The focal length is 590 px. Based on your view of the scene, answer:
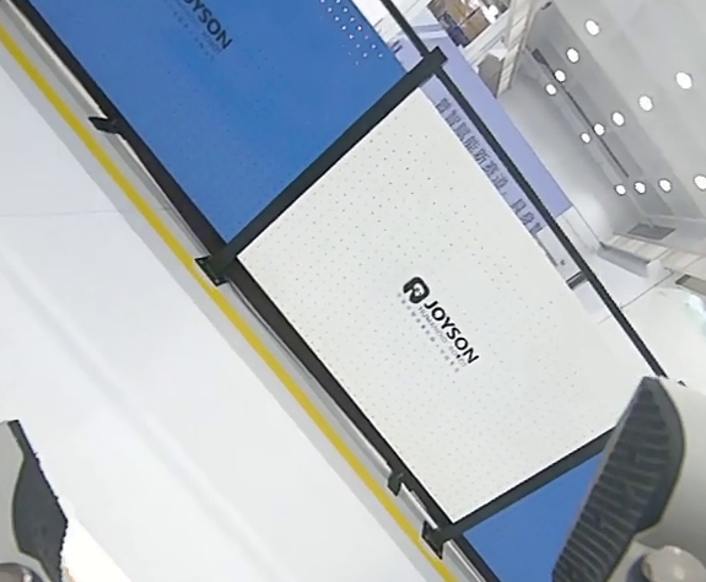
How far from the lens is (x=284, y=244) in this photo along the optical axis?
7.573 feet

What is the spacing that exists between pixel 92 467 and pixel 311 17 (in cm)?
165.3

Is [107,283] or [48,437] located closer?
[48,437]

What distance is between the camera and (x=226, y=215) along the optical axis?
91.62 inches

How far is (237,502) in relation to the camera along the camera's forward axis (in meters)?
1.578

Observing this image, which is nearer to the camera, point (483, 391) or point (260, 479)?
point (260, 479)

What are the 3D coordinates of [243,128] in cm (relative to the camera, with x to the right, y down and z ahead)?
(-41.9, -56.2, 226.8)

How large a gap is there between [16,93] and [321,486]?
1.714 metres

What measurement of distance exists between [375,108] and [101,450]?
1.451m

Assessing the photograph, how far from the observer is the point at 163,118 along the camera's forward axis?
231.4cm

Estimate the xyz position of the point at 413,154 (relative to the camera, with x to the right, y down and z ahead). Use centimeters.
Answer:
(19.9, -44.6, 217.1)

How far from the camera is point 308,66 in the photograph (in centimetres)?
219.1

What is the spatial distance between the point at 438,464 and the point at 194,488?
114.7cm

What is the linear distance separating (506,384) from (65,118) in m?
1.921

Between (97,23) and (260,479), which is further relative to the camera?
(97,23)

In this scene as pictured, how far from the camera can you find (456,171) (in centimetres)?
215.5

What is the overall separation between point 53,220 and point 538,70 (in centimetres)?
601.8

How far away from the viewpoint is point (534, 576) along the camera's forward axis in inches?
91.75

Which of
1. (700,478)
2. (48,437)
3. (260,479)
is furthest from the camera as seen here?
(260,479)

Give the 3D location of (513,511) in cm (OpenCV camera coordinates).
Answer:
(63.5, 92.7, 230.7)

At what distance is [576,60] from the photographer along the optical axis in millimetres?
6578

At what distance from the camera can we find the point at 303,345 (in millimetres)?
2343

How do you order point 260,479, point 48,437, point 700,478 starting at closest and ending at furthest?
point 700,478
point 48,437
point 260,479
